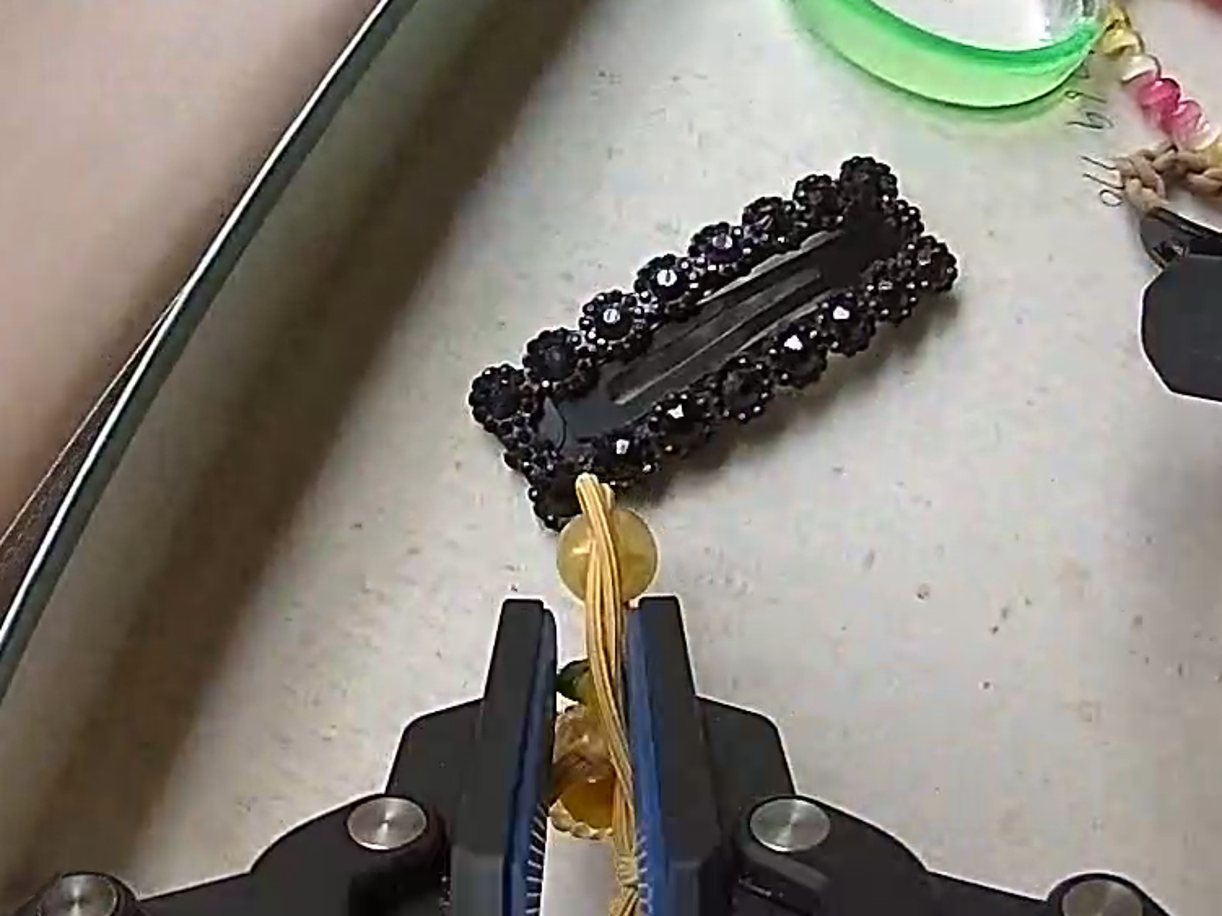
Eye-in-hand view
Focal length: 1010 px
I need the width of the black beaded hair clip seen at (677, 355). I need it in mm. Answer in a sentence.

Width-wise, the black beaded hair clip seen at (677, 355) comes in at 29 millimetres.

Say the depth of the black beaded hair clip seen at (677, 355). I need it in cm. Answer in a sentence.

Measured from the camera, the black beaded hair clip seen at (677, 355) is 15.3 centimetres away.

